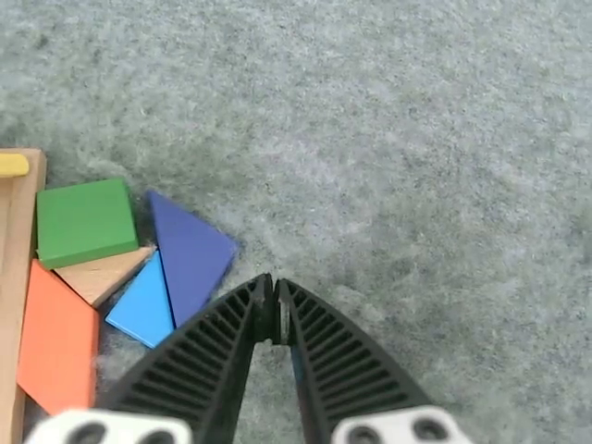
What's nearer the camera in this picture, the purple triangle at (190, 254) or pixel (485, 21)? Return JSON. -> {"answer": "purple triangle at (190, 254)"}
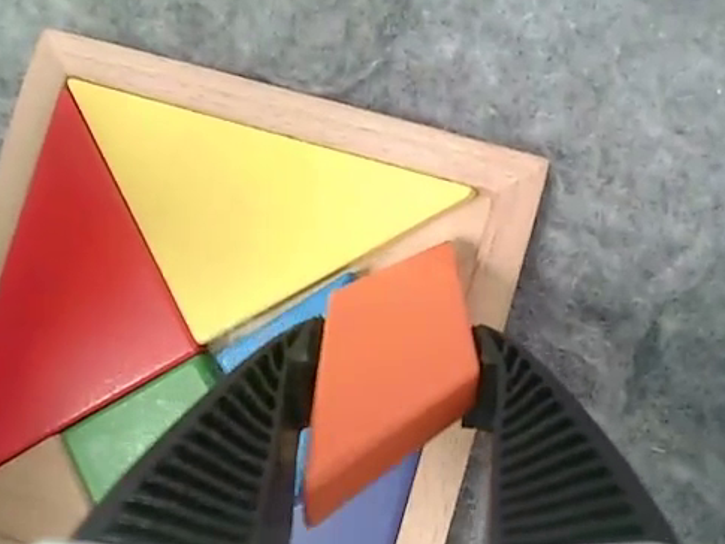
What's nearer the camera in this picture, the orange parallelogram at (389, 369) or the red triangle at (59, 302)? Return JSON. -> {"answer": "orange parallelogram"}
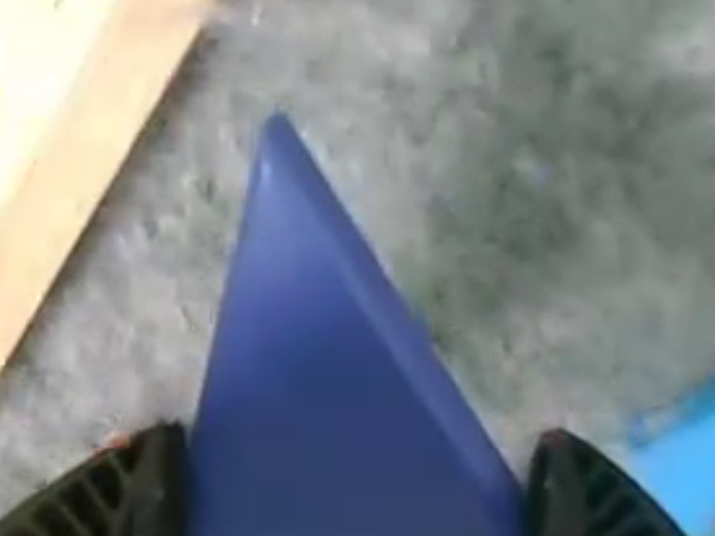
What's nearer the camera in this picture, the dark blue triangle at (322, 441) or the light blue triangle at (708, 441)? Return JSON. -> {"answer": "dark blue triangle"}
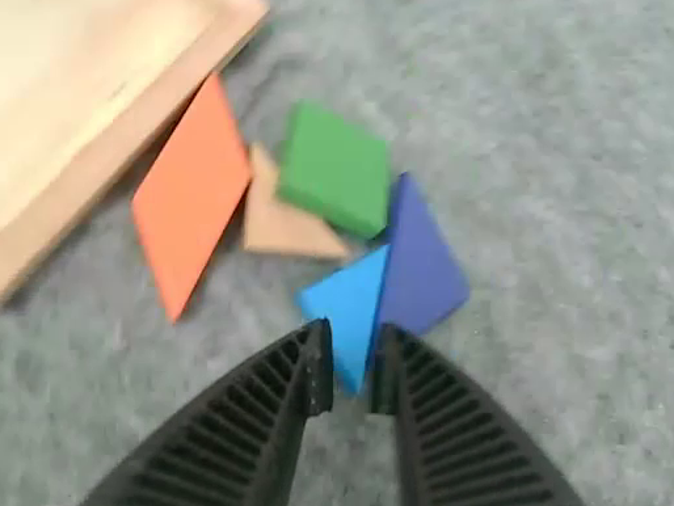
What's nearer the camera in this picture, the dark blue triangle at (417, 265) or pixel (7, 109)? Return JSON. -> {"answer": "pixel (7, 109)"}
